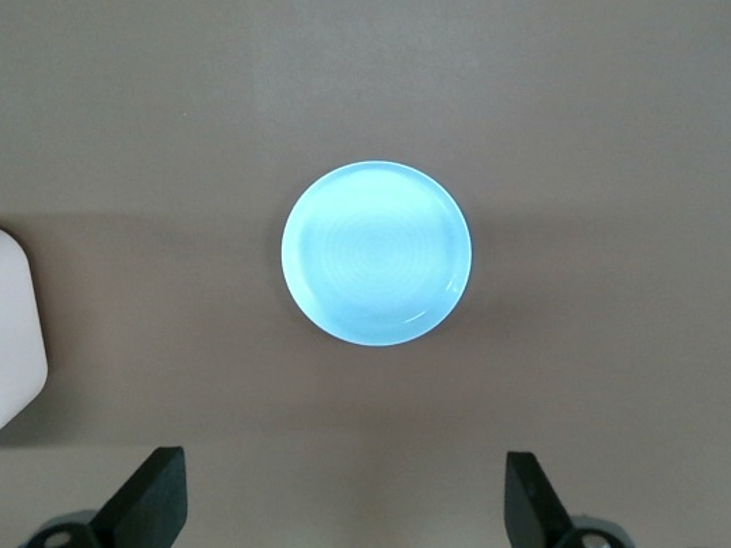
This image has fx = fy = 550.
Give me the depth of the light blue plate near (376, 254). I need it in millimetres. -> 545
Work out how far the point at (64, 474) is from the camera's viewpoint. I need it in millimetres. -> 631
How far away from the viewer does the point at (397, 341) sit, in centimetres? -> 55.3
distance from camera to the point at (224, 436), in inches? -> 24.0
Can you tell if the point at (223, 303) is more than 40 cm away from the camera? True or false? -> True.
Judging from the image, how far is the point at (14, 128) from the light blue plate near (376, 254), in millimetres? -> 371
